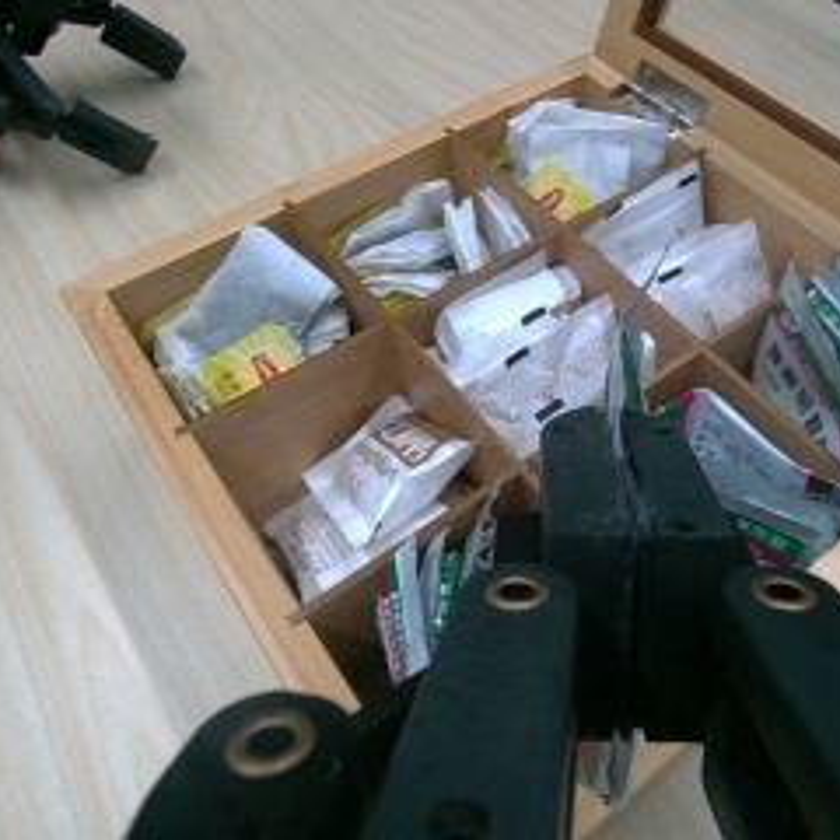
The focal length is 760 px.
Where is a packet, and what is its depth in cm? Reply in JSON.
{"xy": [376, 481], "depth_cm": 23.1}
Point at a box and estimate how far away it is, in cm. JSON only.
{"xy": [789, 180], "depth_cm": 27.8}
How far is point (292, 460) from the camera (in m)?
0.257
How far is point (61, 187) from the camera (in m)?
0.391
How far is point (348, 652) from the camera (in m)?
0.213
